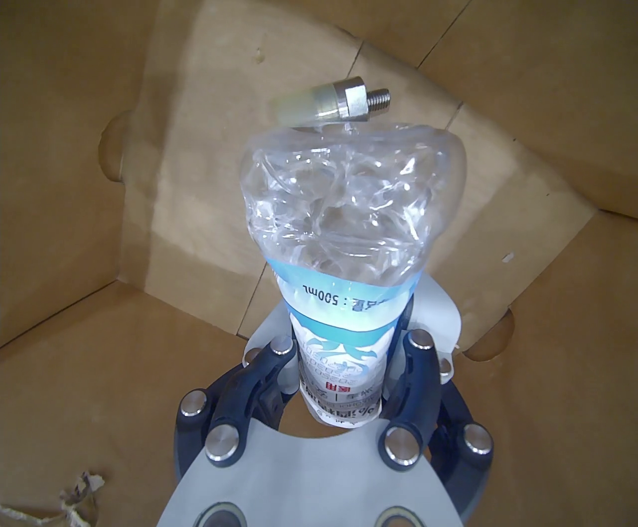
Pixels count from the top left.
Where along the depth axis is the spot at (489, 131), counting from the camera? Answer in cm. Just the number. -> 13.1
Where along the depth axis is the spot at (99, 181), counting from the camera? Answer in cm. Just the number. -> 14.7
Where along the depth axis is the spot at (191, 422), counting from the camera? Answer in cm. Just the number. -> 6.9
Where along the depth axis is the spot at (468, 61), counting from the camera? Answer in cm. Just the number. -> 9.0
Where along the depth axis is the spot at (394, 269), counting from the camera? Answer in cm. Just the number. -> 6.3
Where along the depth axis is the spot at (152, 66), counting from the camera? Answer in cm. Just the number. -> 13.4
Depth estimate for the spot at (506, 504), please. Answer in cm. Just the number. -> 11.8
